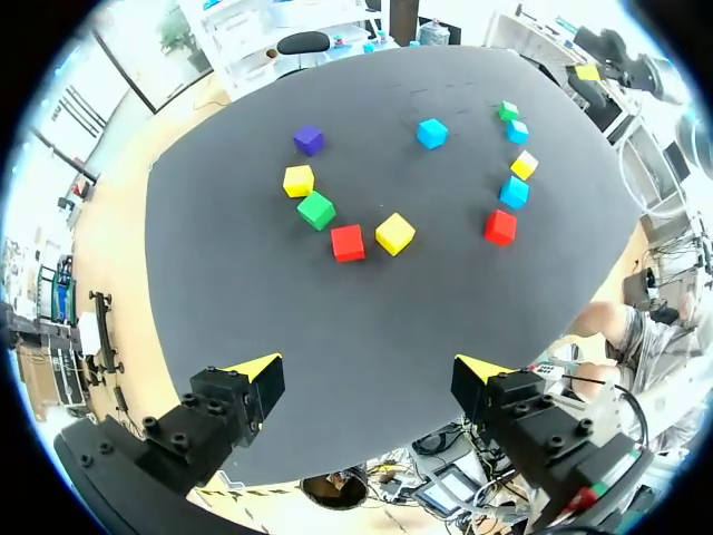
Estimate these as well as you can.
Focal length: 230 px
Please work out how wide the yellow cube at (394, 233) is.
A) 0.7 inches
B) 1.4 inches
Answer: B
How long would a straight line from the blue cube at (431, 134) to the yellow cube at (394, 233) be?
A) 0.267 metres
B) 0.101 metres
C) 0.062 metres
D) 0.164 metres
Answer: D
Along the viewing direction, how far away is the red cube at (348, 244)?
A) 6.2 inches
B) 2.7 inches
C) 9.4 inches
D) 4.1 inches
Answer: C
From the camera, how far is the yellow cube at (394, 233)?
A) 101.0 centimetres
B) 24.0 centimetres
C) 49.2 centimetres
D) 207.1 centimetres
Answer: B
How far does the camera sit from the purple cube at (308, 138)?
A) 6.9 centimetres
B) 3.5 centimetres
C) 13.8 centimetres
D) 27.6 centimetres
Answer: D
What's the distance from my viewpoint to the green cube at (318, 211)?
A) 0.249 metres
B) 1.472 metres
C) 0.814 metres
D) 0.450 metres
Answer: A
